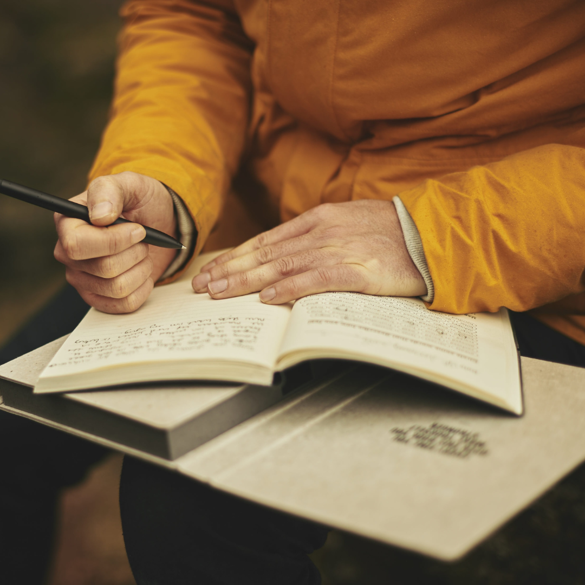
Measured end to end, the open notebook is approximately 26.0cm.
